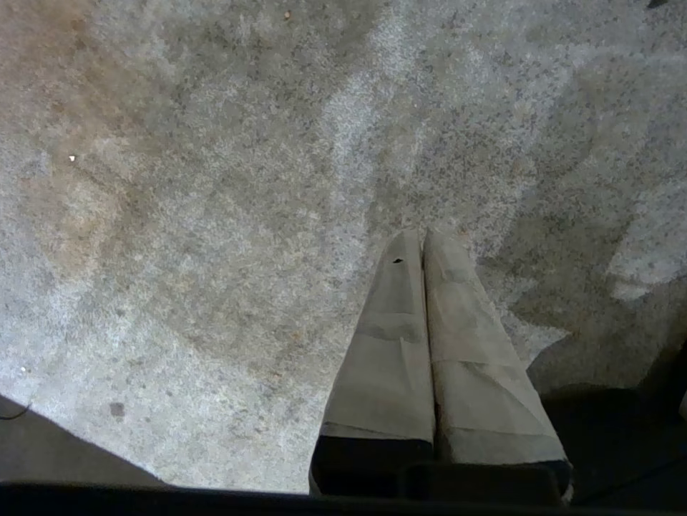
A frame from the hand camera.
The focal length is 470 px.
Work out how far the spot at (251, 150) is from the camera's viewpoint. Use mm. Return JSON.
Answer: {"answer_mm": 425}
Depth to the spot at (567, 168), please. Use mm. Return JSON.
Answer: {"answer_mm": 397}
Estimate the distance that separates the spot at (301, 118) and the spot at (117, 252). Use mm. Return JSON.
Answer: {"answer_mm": 234}
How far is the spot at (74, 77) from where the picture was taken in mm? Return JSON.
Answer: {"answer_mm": 421}
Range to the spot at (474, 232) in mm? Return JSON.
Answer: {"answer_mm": 430}
